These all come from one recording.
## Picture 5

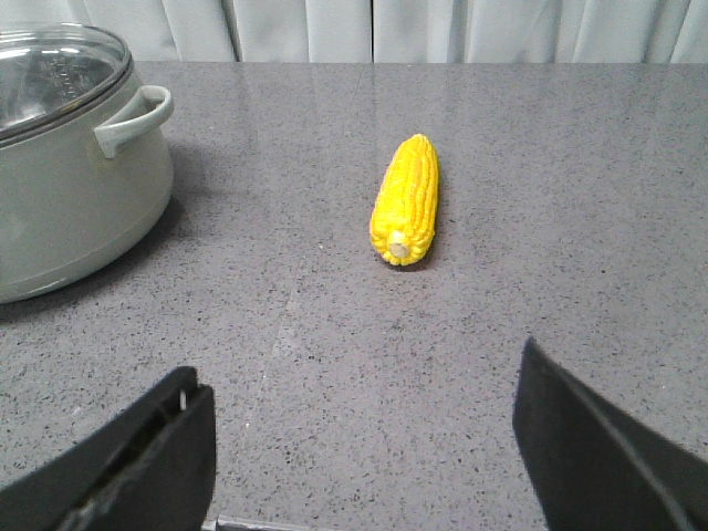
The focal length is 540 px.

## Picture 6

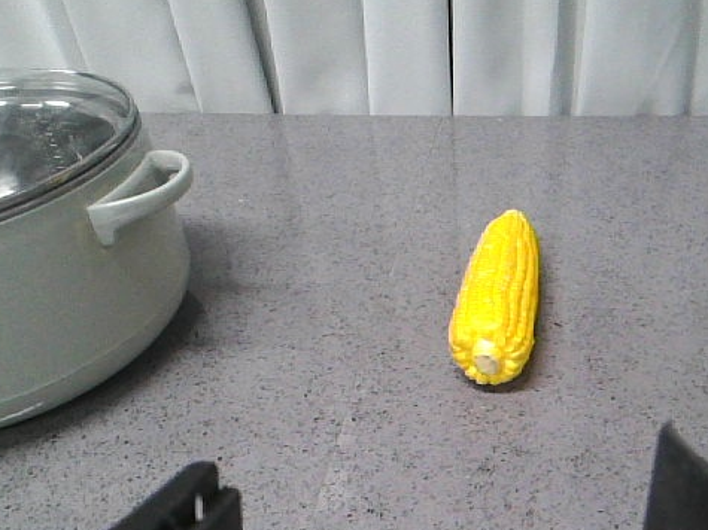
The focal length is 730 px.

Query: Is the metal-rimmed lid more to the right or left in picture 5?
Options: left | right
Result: left
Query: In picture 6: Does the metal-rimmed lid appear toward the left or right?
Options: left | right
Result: left
